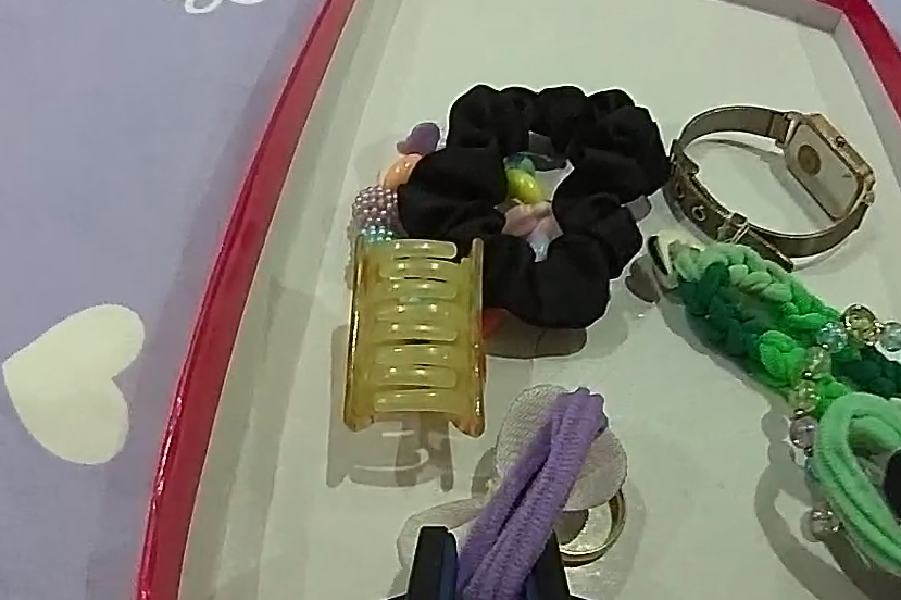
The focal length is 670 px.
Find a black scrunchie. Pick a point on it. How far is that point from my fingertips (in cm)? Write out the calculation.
Where the fingertips would meet: at (485, 556), depth ≈ 13.1 cm
Black scrunchie: at (453, 192), depth ≈ 15.7 cm
Forward = object depth - fingertip depth = 15.7 - 13.1 = 2.6 cm
Right of the fingertips ≈ -0.8 cm
Down from the fingertips ≈ -8.0 cm
Total distance = √(forward² + right² + down²) = √(2.6² + (-0.8)² + (-8.0)²) = 8.4 cm
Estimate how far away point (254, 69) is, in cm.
18.1
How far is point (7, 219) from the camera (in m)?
0.146
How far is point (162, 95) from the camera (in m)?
0.171
